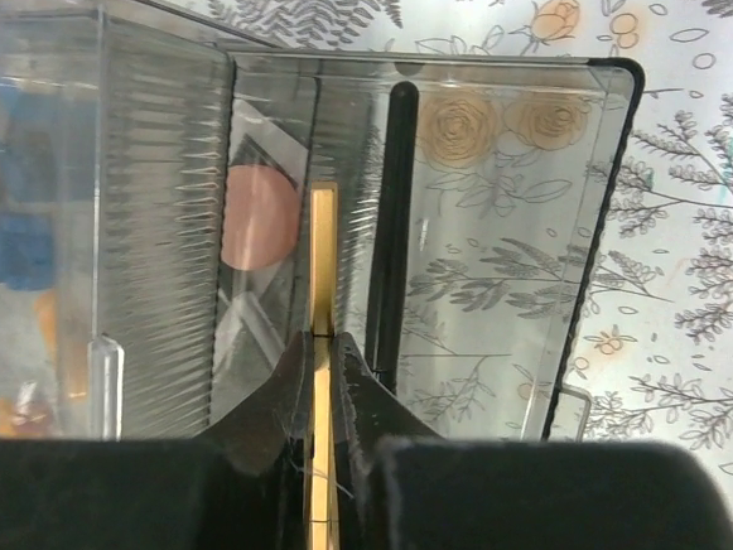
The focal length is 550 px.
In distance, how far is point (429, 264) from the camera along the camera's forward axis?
0.271 meters

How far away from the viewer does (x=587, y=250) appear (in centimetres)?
23.7

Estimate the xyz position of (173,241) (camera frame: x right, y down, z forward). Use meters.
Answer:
(-0.059, -0.010, 0.164)

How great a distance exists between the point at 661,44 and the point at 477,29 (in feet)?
0.238

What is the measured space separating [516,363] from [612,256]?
0.064 m

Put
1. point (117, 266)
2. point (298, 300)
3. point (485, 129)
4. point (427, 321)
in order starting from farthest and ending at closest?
point (298, 300) > point (427, 321) > point (485, 129) > point (117, 266)

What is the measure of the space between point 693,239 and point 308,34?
202 millimetres

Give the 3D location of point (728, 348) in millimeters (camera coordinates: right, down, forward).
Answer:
(140, 29, 221)

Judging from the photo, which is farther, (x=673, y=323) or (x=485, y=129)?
(x=485, y=129)

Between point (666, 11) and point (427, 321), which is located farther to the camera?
point (427, 321)

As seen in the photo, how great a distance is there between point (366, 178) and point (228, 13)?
0.127 meters

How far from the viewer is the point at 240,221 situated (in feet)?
0.924

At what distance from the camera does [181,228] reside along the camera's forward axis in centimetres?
16.6

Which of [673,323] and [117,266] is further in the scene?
[673,323]

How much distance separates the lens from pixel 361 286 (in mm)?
288

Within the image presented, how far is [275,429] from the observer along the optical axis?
8.0 cm

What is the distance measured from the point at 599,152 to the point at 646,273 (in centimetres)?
5.3

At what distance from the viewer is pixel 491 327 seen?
0.262 meters

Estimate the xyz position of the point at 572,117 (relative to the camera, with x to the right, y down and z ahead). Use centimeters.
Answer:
(8.5, -6.5, 23.2)

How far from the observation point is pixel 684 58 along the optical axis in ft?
0.697

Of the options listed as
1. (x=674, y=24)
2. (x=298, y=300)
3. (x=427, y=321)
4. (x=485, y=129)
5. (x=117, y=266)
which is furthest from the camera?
(x=298, y=300)

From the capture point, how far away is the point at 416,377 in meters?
0.284

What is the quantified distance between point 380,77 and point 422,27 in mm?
29
